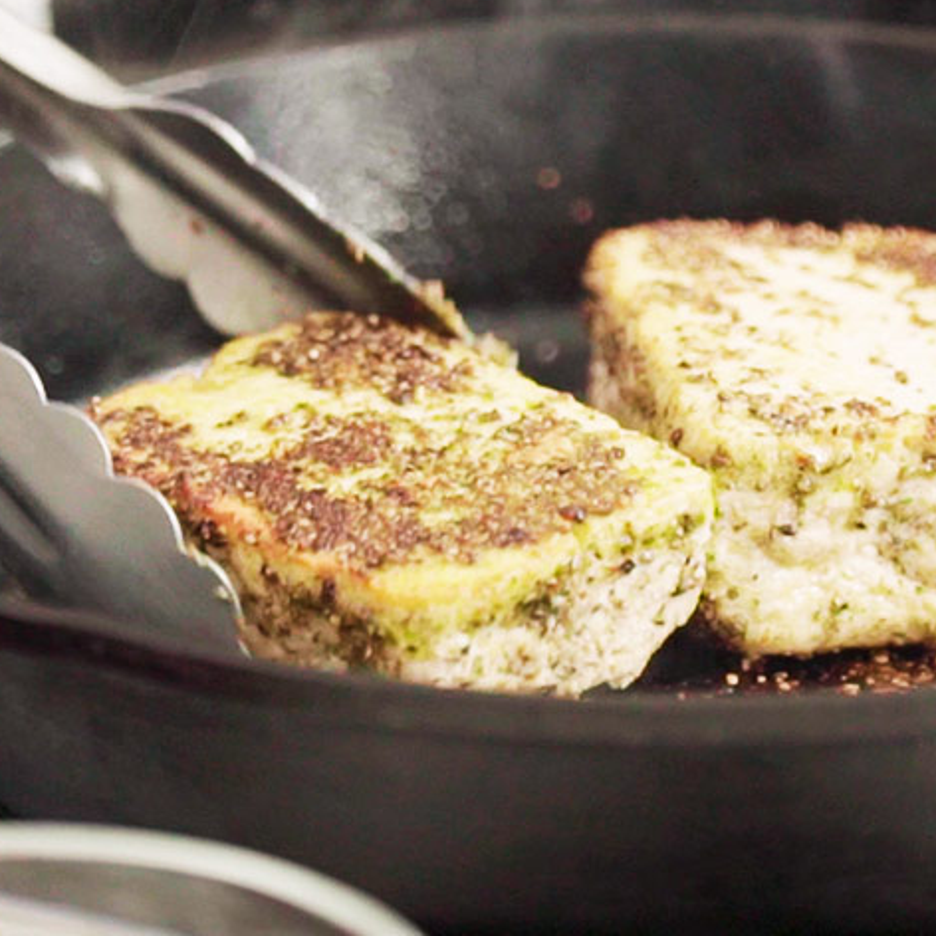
**Could you estimate how far the herb-crusted tofu at (423, 510) is from the camera (metres)? No need to be exact.**
0.51 metres

**How far does the camera sit from point (750, 496) (metres)? No need to be exact.**
0.54 metres

**depth of the skillet rim
(Unit: metres) No need to be exact.**
0.41 metres

**How far from the camera would you say point (24, 88) is (metres)? No need to be exact.**
0.57 metres

**the depth at point (808, 490) (metres)? No need to be exact.**
0.54 metres

**Roughly how far is the skillet rim at (673, 708) from the herb-crusted tofu at (423, 510) in the actual scene (metres)? No need to be exact.**
0.11 metres

